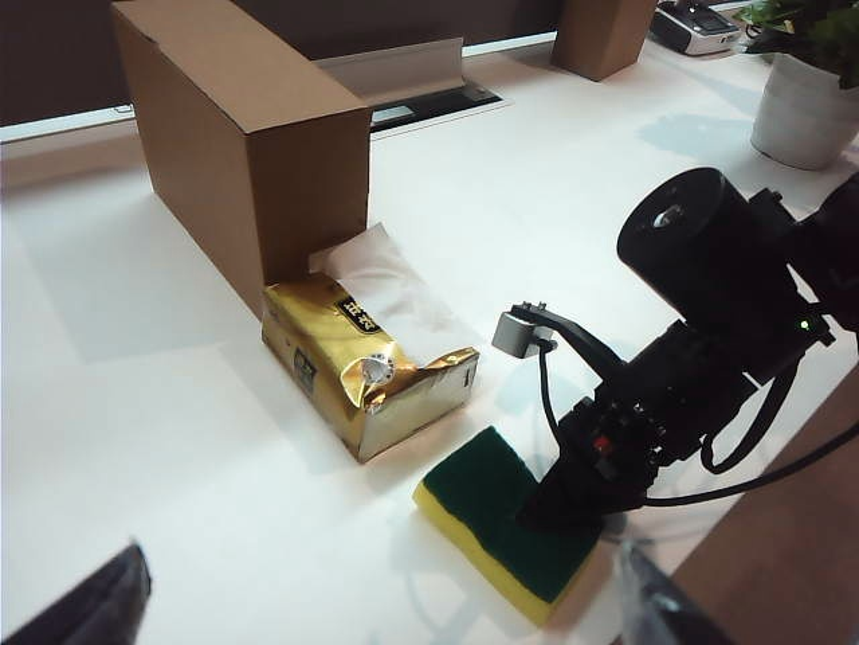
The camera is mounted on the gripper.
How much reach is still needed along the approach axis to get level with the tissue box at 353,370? ~26.4 cm
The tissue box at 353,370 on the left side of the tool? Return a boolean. true
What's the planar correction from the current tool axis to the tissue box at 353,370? 5.0 cm left; 13.7 cm down
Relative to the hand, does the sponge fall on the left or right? right
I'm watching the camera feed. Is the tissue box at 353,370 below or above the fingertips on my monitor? above
